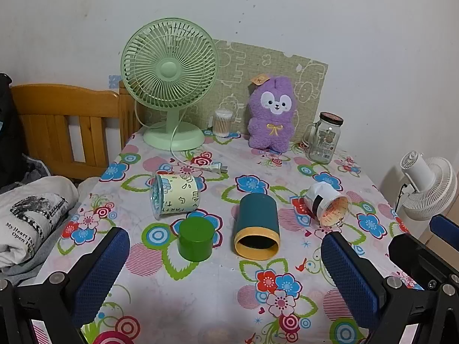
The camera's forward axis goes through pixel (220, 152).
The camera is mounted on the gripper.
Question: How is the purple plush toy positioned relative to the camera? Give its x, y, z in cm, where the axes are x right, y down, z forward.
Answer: (13.5, -13.8, 62.6)

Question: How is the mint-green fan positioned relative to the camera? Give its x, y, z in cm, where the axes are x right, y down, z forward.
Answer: (-11.4, -18.0, 45.7)

